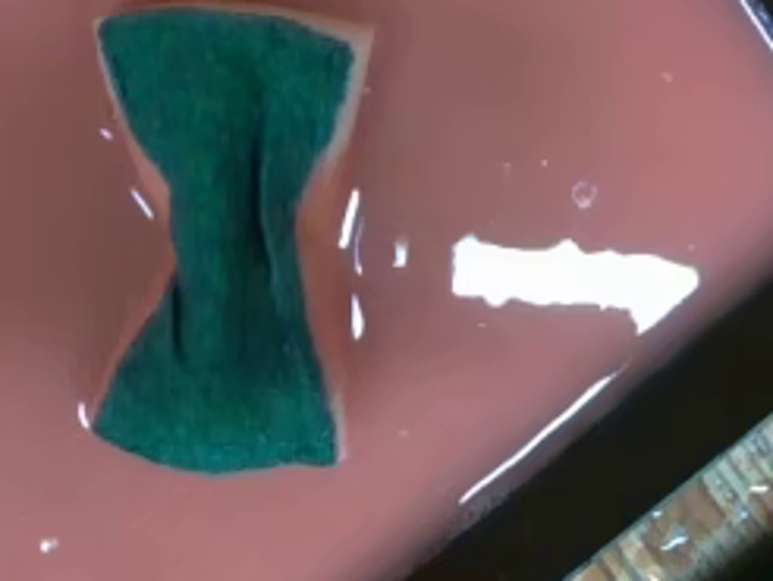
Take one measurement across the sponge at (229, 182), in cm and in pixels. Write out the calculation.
Physical size ≈ 9.0 cm
Endpoints: (227, 472), (231, 11)
Size in the image = sqrt((231 - 227)^2 + (472 - 11)^2) = 461 px
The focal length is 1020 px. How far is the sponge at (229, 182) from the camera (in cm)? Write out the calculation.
Distance from the camera = focal length * physical size / size in the image = 1020 * 9.0 / 461 = 19.9 cm
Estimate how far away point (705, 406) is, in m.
0.217
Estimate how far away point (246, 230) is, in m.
0.194
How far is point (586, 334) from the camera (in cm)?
23.1
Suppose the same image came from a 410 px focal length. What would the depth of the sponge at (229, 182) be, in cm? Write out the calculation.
Distance from the camera = focal length * physical size / size in the image = 410 * 9.0 / 461 = 8.0 cm
